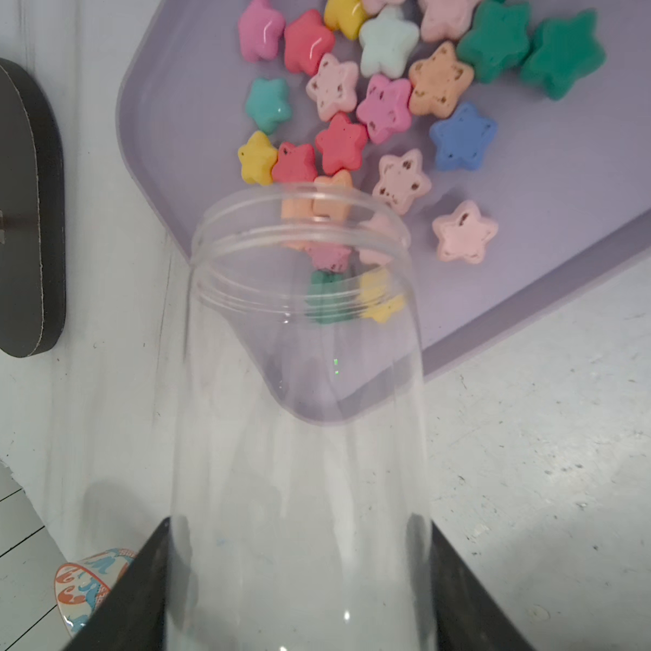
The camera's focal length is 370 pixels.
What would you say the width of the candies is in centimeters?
2.0 cm.
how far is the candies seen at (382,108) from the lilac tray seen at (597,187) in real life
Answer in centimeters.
8.1 cm.
